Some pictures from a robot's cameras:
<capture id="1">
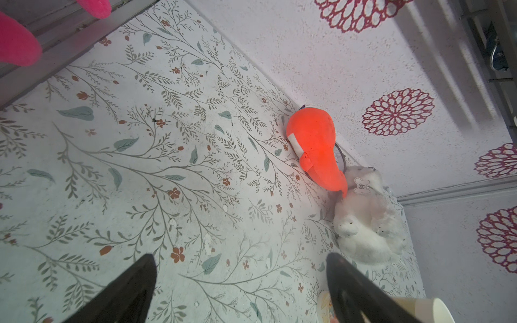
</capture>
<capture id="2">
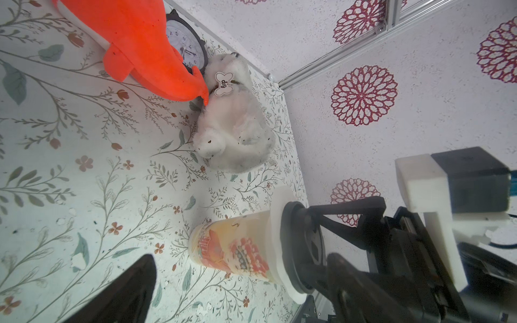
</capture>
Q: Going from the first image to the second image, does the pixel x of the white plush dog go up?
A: no
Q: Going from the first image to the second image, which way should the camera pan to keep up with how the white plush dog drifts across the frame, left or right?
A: left
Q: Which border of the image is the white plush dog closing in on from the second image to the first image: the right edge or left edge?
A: right edge
